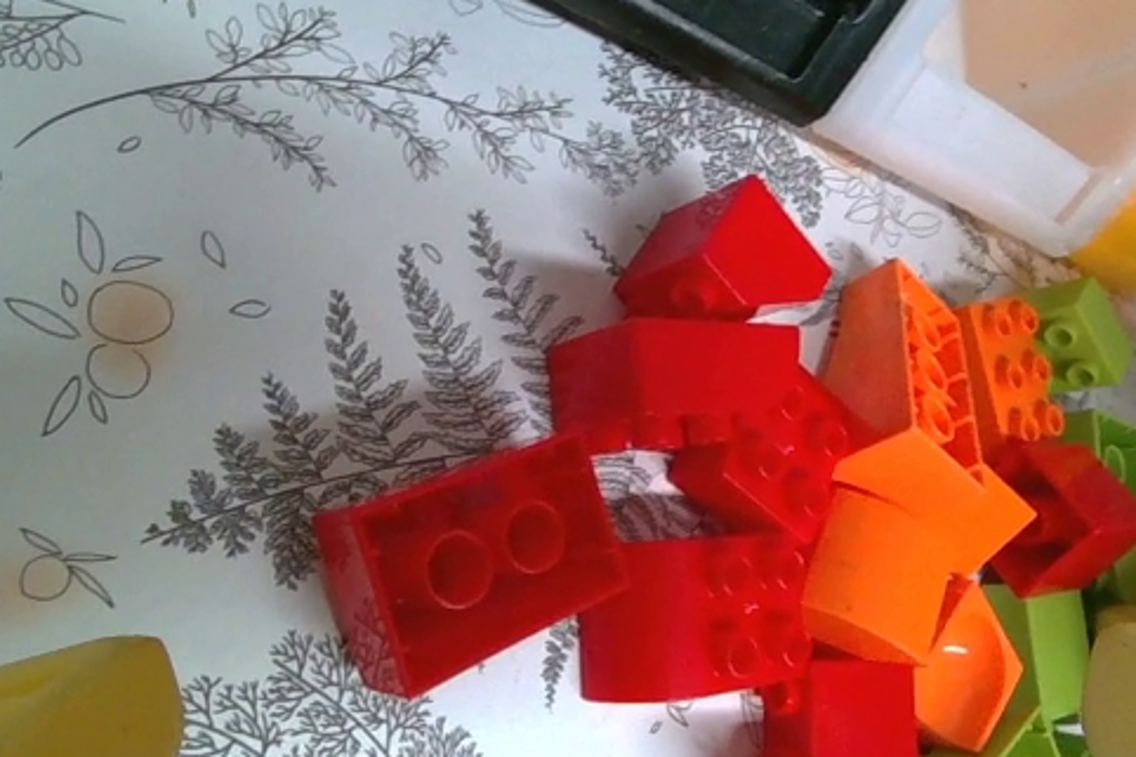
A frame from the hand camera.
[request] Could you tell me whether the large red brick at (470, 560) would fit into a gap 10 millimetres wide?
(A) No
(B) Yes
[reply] A
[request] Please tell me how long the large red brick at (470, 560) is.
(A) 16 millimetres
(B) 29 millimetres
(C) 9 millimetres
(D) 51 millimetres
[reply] D
